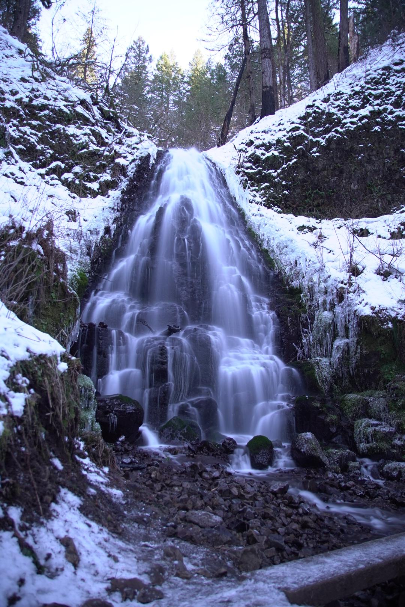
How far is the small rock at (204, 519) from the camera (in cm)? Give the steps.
Opposite edges: (186, 513), (220, 524)
True span ~ 31.4 cm
Span in the image = sqrt((220 - 186)**2 + (524 - 513)**2) = 36 px
Focal length ~ 370 px
Distance = focal length * true span / span in the image = 370 * 31.4 / 36 = 322.7 cm
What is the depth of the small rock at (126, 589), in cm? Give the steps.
Opposite edges: (107, 588), (144, 587)
True span ~ 20.7 cm
Span in the image = sqrt((144 - 107)**2 + (588 - 587)**2) = 37 px
Distance = focal length * true span / span in the image = 370 * 20.7 / 37 = 207.0 cm
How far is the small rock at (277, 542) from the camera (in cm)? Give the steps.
Opposite edges: (266, 542), (284, 542)
True span ~ 15.0 cm
Span in the image = 284 - 266 = 18 px
Distance = focal length * true span / span in the image = 370 * 15.0 / 18 = 308.3 cm
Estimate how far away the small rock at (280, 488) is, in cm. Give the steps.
Opposite edges: (269, 487), (289, 488)
True span ~ 23.6 cm
Span in the image = sqrt((289 - 269)**2 + (488 - 487)**2) = 20 px
Distance = focal length * true span / span in the image = 370 * 23.6 / 20 = 436.6 cm
